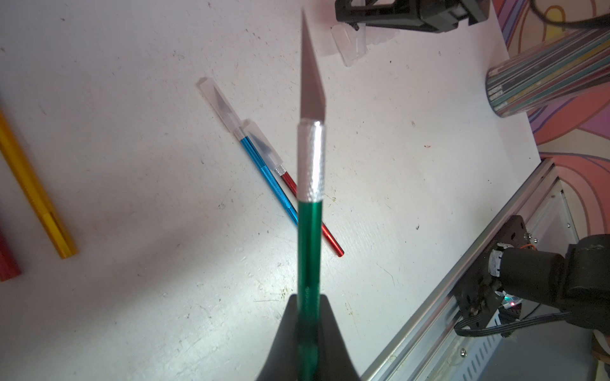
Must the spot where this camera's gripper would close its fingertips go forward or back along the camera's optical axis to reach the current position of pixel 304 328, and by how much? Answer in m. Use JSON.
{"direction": "back", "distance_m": 0.024}

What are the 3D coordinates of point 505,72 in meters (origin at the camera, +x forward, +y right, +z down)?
(0.328, 0.309, -0.166)

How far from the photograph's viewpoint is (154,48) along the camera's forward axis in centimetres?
15.6

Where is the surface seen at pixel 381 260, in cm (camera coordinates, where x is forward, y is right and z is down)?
(23.1, 8.2, 7.4)

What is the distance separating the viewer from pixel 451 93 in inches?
12.10

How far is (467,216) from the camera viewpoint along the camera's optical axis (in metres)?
0.300

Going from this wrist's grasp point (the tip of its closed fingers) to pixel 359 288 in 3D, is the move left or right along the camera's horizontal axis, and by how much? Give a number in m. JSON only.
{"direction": "right", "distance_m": 0.054}

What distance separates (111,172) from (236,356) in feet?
0.501

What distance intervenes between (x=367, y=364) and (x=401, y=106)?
27.0 cm

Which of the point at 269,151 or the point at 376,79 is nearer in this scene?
the point at 269,151

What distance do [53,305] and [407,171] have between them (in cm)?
31.3

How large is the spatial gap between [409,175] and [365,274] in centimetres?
12.3

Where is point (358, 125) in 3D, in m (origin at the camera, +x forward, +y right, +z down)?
(0.231, 0.057, -0.062)

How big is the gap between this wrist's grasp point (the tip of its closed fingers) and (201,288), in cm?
10.1

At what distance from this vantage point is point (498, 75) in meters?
0.337

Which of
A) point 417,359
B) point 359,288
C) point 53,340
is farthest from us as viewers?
point 417,359

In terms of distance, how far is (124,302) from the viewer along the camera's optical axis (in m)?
0.138

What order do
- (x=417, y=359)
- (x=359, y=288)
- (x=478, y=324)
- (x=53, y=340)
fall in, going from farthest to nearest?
(x=478, y=324) → (x=417, y=359) → (x=359, y=288) → (x=53, y=340)

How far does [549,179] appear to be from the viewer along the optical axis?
0.423 m

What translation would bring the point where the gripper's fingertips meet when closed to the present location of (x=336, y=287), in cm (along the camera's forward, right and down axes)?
(11.0, 2.9, 3.9)

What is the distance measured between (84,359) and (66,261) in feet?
0.185

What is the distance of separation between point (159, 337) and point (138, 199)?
89 mm

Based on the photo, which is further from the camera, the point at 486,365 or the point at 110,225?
the point at 486,365

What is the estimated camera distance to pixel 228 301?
0.164m

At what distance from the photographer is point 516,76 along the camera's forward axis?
0.316m

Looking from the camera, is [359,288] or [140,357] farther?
[359,288]

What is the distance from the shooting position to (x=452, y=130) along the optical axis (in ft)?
0.990
